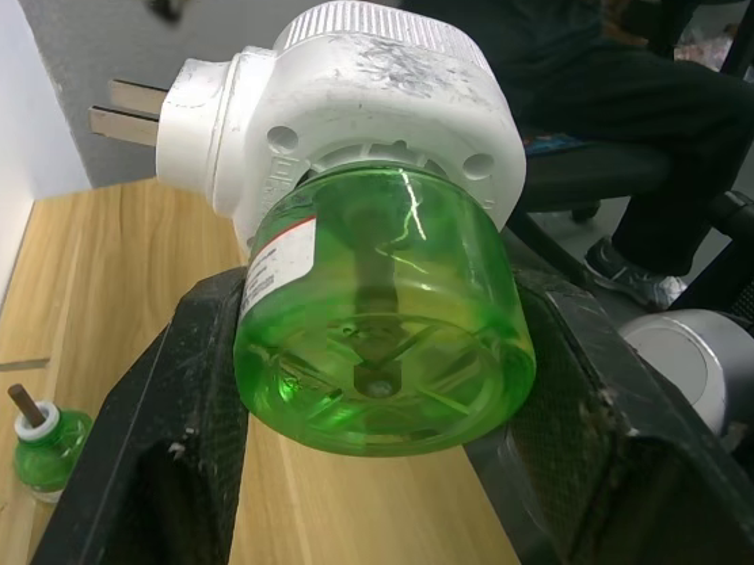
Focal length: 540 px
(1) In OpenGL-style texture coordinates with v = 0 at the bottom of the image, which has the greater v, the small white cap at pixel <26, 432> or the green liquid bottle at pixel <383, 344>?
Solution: The green liquid bottle.
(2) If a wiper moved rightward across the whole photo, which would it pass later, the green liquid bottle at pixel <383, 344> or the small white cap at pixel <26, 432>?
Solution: The green liquid bottle.
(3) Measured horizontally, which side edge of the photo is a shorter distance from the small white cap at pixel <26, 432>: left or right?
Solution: Left.
